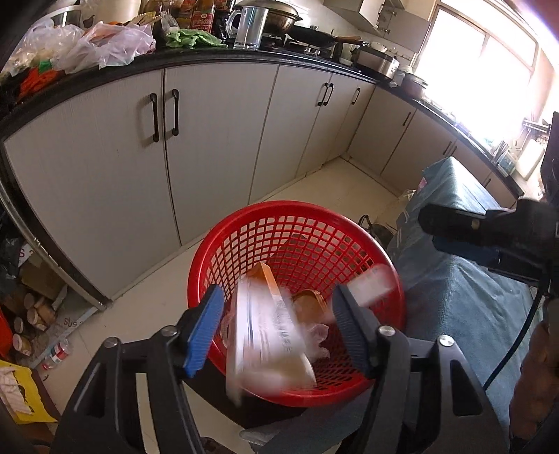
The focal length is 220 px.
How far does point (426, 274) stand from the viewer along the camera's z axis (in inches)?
6.91

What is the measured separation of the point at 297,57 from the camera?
0.56 metres

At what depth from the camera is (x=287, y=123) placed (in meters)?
0.82

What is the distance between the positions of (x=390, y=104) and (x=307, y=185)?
3.031 ft

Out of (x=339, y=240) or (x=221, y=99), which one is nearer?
(x=339, y=240)

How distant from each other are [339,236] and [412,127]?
1.52 metres

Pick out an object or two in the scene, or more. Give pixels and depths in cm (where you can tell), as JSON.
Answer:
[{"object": "red mesh basket", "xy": [314, 244]}, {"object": "blurred box-shaped package", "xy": [265, 335]}, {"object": "brown cup", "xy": [309, 307]}, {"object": "cluttered black counter", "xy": [195, 57], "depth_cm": 34.1}]

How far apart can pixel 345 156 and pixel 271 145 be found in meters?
1.08

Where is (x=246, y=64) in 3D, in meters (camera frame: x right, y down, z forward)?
(-0.088, -0.467, 0.460)

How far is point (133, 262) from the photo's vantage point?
63.0cm

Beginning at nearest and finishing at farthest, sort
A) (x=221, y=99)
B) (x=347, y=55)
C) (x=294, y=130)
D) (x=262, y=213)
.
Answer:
1. (x=262, y=213)
2. (x=221, y=99)
3. (x=294, y=130)
4. (x=347, y=55)

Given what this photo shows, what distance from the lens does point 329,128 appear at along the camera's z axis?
1.14 metres

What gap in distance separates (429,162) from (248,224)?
5.331 ft

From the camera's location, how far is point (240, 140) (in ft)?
2.25

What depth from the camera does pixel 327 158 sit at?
1.47 metres

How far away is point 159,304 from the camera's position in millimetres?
701

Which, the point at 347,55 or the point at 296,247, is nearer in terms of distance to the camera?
the point at 296,247

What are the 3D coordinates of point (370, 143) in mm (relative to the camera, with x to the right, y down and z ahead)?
(742, -712, 1507)
